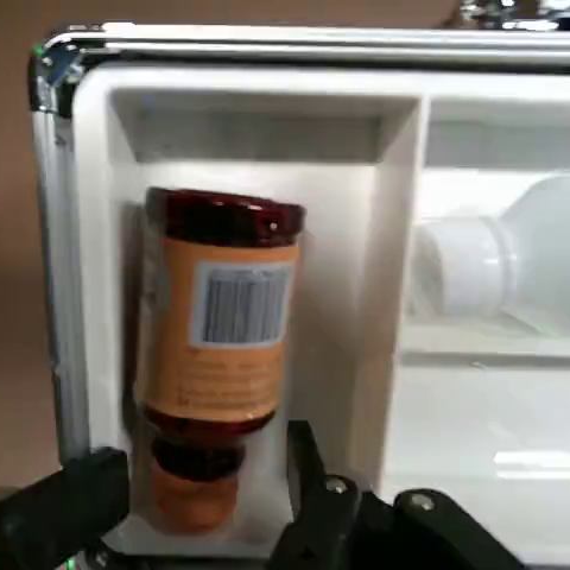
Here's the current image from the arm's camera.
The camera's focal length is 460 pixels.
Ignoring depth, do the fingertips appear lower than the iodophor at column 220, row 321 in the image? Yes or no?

Yes

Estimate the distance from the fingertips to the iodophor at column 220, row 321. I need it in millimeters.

Roughly 59 mm

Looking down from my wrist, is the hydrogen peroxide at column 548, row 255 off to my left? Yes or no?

No

